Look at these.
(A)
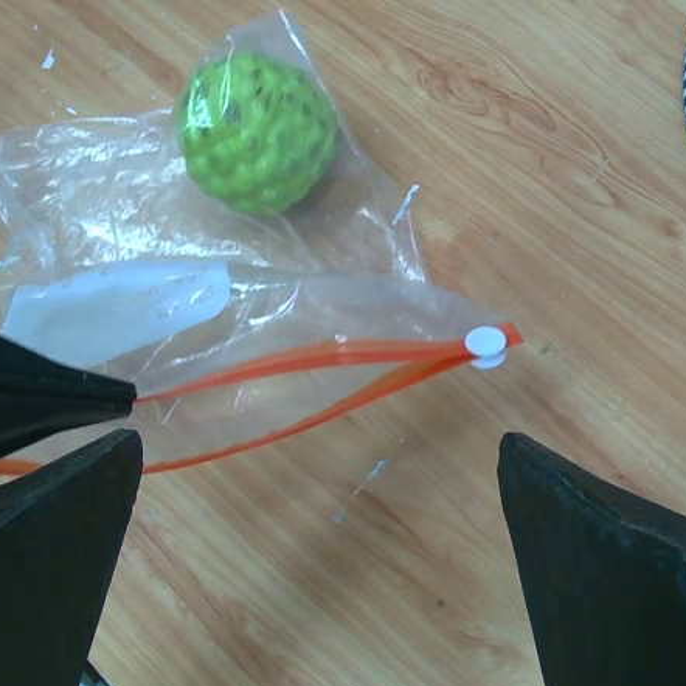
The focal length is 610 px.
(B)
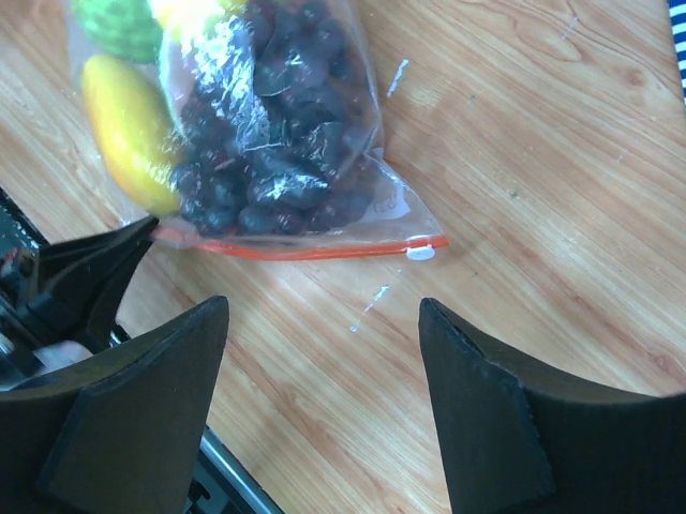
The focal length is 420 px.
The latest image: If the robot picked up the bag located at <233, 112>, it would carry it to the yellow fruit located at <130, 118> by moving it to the left in the frame.
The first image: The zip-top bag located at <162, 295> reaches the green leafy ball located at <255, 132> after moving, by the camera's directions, 3 cm right, 8 cm up and 3 cm forward.
